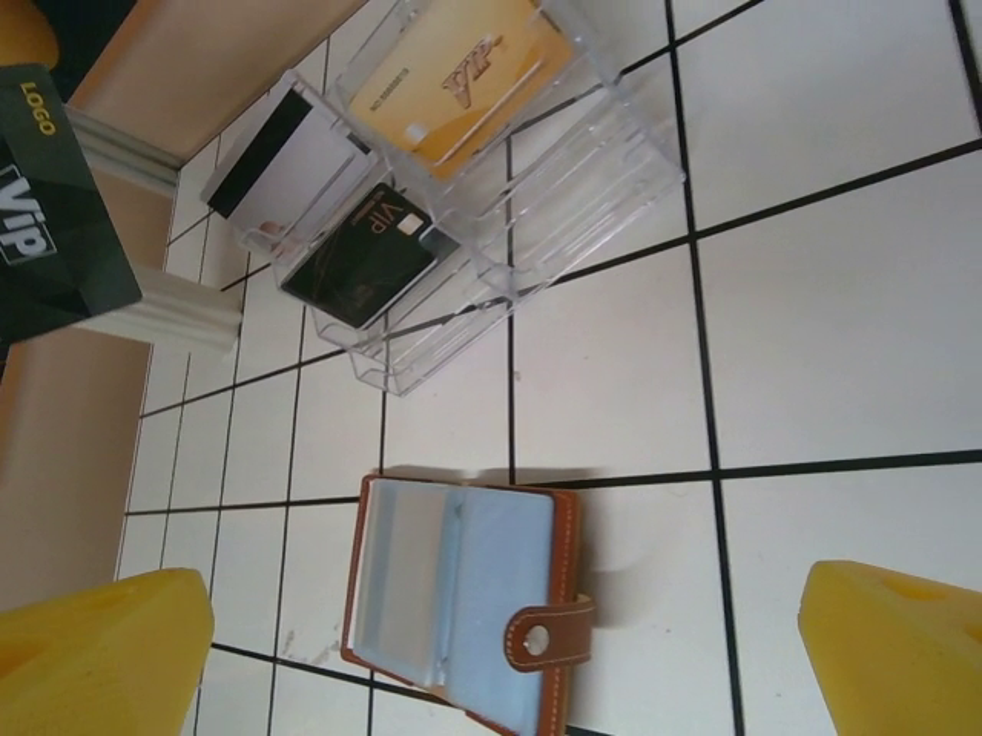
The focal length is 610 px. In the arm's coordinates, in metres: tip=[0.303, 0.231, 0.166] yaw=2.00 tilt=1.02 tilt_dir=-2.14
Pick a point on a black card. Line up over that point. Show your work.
Black card: pixel (361, 253)
Going straight down, the gripper lands at: (806, 584)
Error right in the picture ≈ -0.166 m
Error up in the picture ≈ 0.163 m
Picture right, in the arm's axes = (cos(yaw), sin(yaw)) = (cos(2.00), sin(2.00)) = (-0.416, 0.909)
Picture up, in the arm's axes = (-sin(yaw), cos(yaw)) = (-0.909, -0.416)
Move = error right * picture right + error up * picture up = -0.166 * (-0.416, 0.909) + 0.163 * (-0.909, -0.416) = (-0.079, -0.219) m
Target = tip + move = (0.303, 0.231) + (-0.079, -0.219) = (0.224, 0.012) m
Length of the move = sqrt((-0.079)^2 + (-0.219)^2) = 0.233 m
Already lined up (within 0.02 m)? 0.233 >= 0.02, so no
